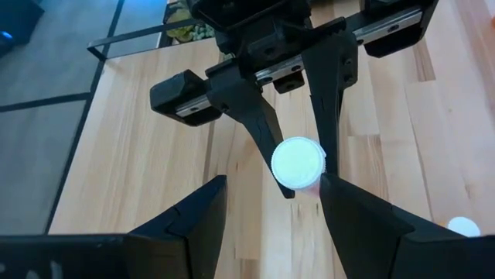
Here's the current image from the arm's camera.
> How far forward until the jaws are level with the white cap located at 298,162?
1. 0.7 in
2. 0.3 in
1
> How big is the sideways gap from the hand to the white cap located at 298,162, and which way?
Right by 0.5 in
